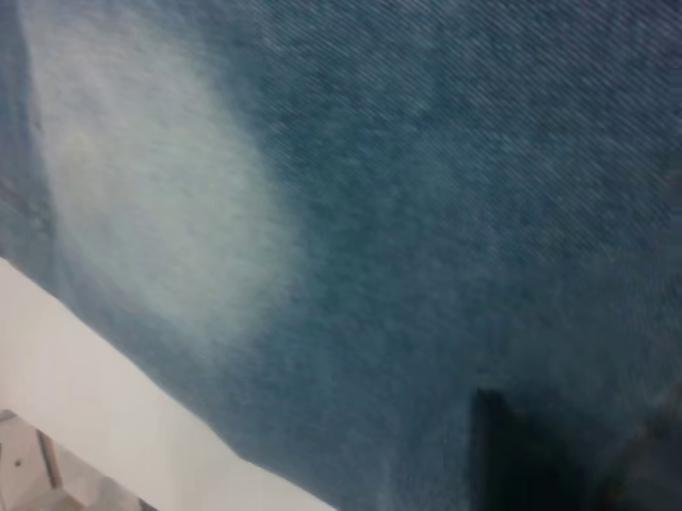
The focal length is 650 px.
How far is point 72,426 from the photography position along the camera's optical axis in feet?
1.030

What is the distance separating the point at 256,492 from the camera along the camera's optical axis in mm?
220

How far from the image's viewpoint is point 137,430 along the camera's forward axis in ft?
0.877

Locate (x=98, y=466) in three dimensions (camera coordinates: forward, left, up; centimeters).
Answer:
(30.5, 11.1, -9.6)

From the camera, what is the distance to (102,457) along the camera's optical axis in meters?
0.300

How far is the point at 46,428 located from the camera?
0.339 meters

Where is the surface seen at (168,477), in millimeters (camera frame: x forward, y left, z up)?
(260, 66, -86)

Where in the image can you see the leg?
(374, 212)

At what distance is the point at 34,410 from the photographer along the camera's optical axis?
0.344 m

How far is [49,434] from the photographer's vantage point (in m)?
0.339

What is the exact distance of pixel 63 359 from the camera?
0.299 m
